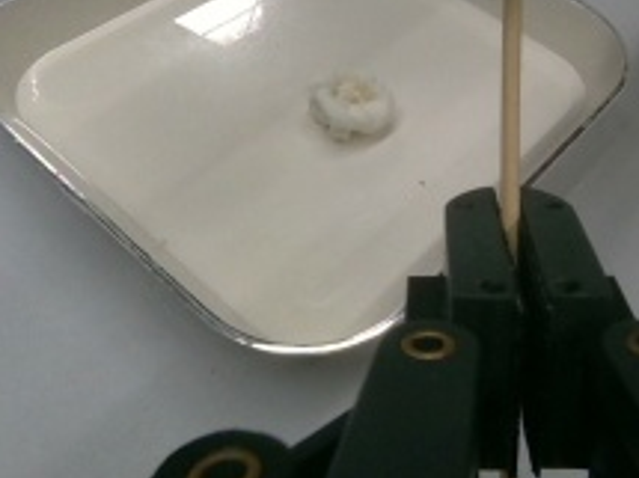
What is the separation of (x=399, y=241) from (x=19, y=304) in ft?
0.30

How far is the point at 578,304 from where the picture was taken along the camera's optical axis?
70 millimetres

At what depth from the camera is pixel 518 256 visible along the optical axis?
0.09m

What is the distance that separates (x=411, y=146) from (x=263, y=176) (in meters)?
0.04

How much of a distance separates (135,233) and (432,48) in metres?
0.11

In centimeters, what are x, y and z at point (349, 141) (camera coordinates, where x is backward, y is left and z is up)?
(-18.7, -0.9, 2.8)

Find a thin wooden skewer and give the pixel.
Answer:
(512, 72)

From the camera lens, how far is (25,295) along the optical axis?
0.17m

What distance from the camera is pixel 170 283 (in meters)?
0.15

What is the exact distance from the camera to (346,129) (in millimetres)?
182

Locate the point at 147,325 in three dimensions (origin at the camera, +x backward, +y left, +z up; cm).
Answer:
(-16.1, 3.9, -2.0)

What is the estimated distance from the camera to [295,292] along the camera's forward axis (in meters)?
0.16

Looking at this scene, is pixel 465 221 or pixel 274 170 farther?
pixel 274 170

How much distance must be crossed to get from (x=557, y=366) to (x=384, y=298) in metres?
0.09

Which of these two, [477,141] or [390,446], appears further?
[477,141]

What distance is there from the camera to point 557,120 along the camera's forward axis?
0.19 m

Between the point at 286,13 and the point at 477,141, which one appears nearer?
the point at 477,141

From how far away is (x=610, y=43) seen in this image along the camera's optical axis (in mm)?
185
